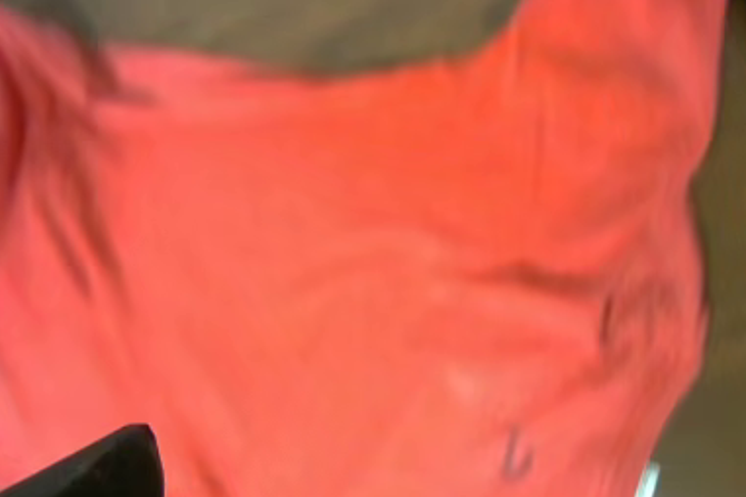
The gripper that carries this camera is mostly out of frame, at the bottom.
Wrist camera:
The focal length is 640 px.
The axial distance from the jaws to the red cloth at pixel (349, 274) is 34.1 centimetres.
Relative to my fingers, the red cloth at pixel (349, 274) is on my left.
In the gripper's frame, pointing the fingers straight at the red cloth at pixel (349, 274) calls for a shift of 8.9 centimetres to the left and 14.6 centimetres down.
